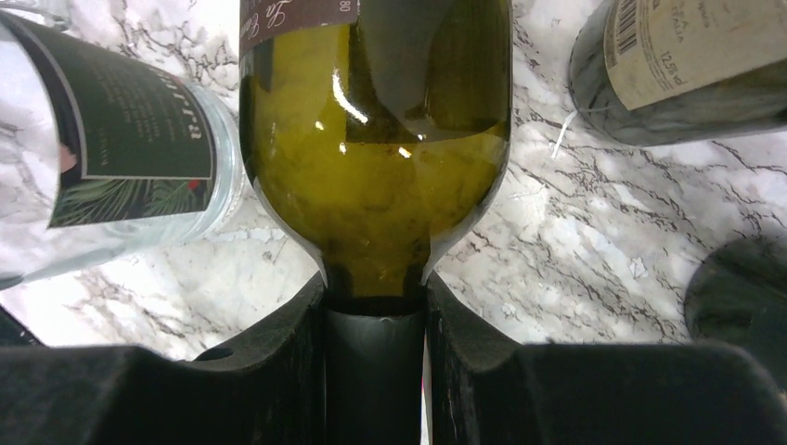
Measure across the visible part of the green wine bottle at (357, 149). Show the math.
Actual size ≈ 6.7 cm
Edges: (243, 149), (508, 149)
Size in pixels = 508 − 243 = 265 px
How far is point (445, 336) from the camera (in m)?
0.084
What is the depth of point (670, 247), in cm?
20.2
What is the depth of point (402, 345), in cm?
10.5
